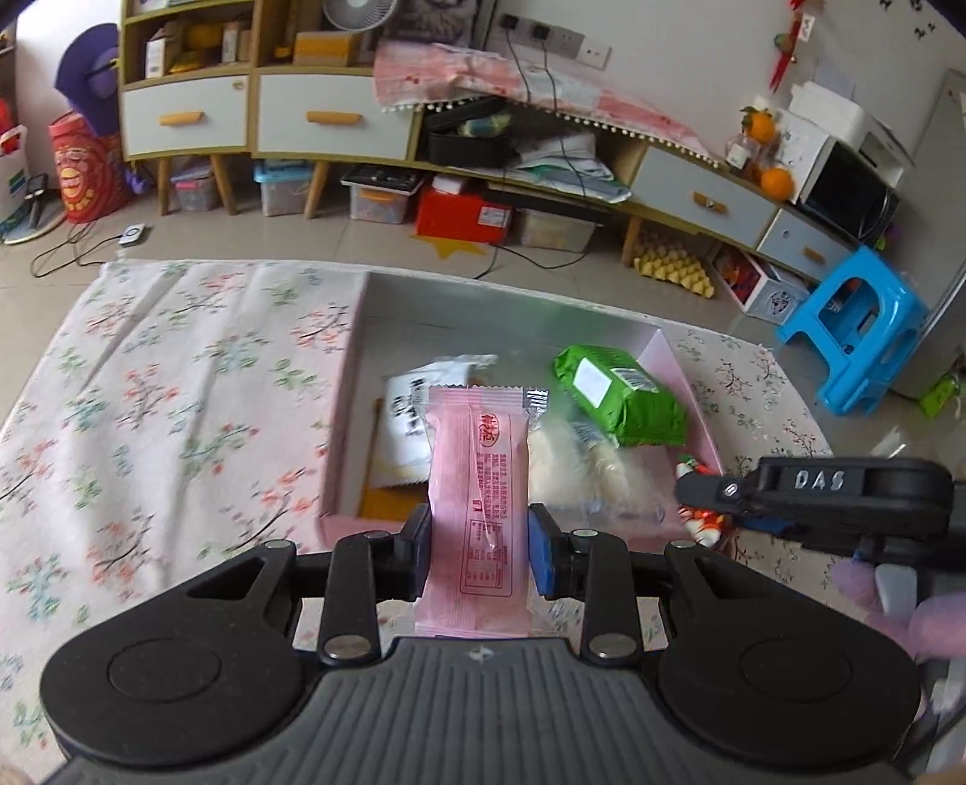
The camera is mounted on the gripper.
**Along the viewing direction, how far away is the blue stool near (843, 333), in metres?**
1.212

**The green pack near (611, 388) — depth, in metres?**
0.291

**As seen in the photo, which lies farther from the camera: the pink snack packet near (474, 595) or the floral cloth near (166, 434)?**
floral cloth

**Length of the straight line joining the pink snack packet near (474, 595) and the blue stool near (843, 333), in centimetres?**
174.2

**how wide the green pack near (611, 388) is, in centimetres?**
4.9

